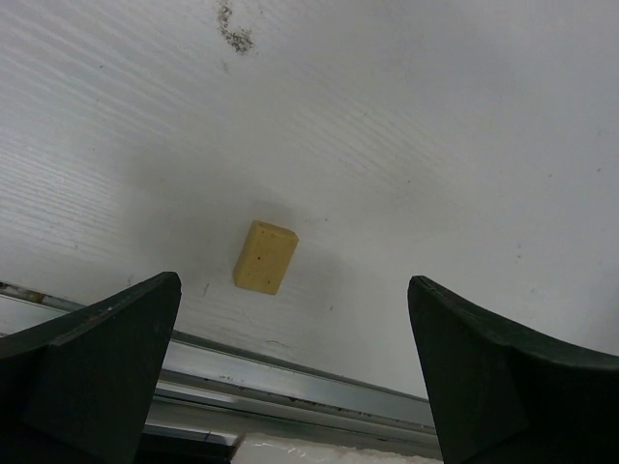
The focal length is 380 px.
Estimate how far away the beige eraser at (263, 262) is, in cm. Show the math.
Physical size ≈ 3.4 cm
Edge pixels: (253, 290), (277, 226)
Apparent size = √((277 − 253)² + (290 − 226)²) = 68 px
Depth = focal length × physical size ÷ apparent size = 380 × 3.4 ÷ 68 = 19.0 cm
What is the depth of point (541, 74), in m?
0.198
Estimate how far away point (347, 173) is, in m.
0.188
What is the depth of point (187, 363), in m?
0.216
